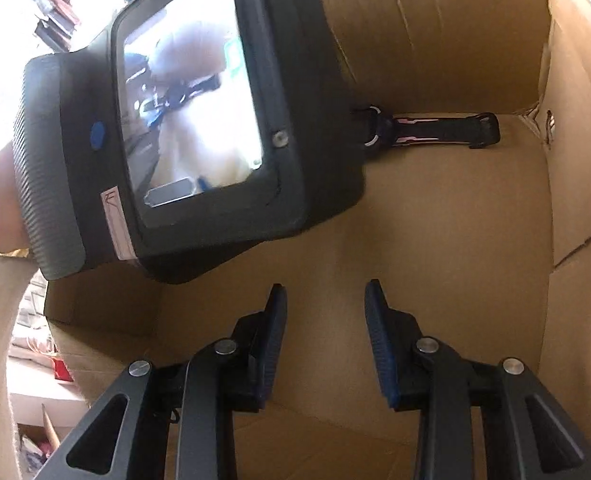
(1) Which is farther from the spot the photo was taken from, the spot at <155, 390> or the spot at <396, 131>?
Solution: the spot at <396, 131>
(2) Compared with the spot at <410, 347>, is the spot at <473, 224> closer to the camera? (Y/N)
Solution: N
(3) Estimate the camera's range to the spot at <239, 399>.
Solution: 2.7 inches
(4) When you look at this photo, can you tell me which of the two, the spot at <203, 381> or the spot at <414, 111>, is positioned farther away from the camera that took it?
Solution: the spot at <414, 111>
